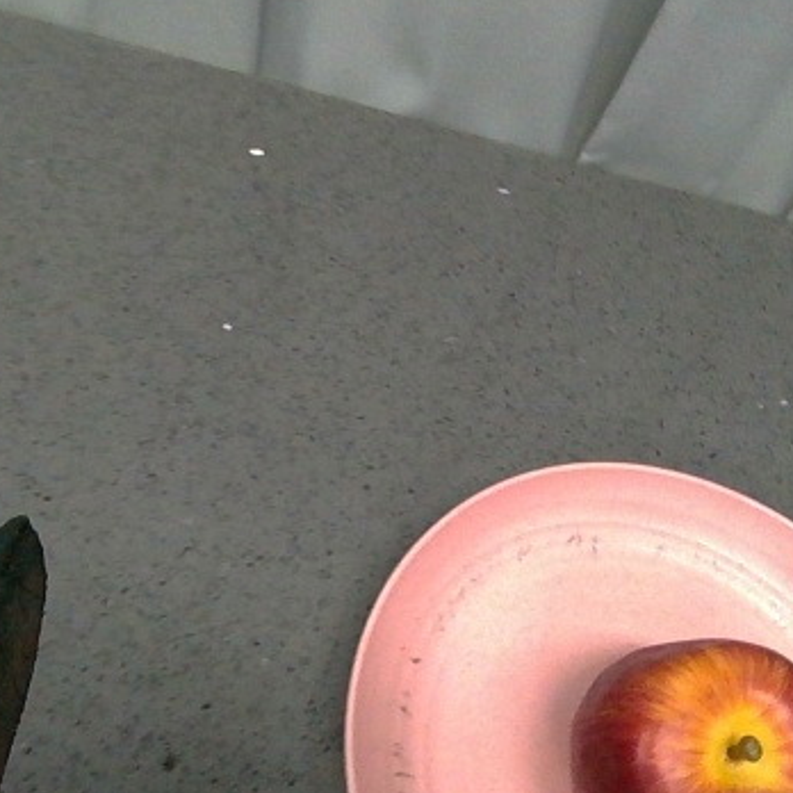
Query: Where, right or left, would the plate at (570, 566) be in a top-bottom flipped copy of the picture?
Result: right
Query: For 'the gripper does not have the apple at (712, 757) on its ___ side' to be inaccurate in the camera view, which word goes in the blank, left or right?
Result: right
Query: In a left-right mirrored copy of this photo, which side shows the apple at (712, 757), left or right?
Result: left
